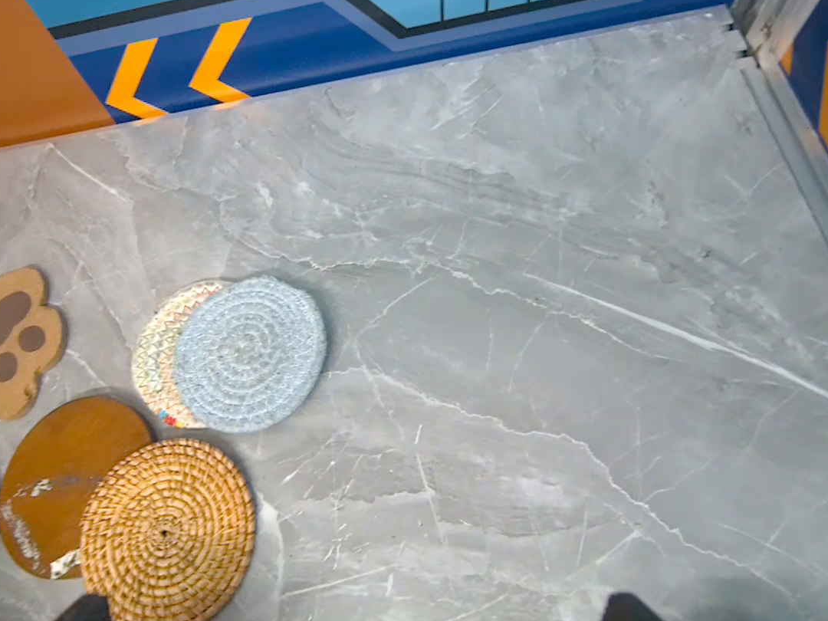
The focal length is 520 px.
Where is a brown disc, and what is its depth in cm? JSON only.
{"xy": [82, 440], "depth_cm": 35.2}
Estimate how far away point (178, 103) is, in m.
0.49
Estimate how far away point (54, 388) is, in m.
0.38
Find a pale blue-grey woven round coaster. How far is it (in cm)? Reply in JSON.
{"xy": [251, 347], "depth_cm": 35.5}
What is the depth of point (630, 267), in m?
0.35
